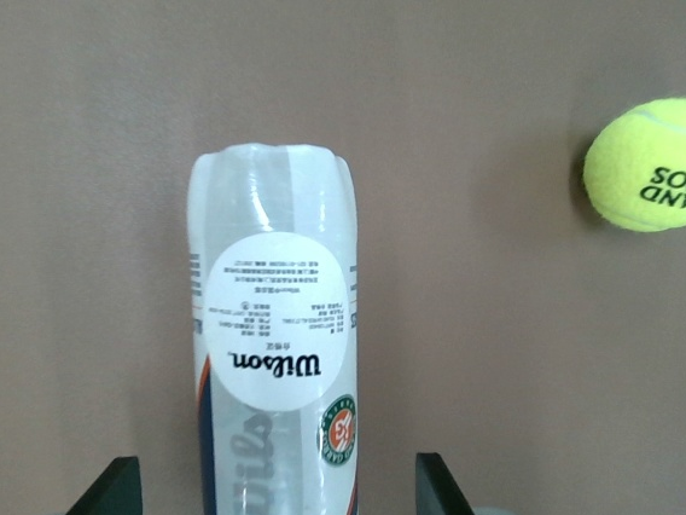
Q: How far do the fingertips need to slide left or right to match up with the can at (273,399), in cm? Use signs: + is left.
A: 0.3
Q: How much approach distance remains between the fingertips and the can at (273,399), in cm?
A: 2.2
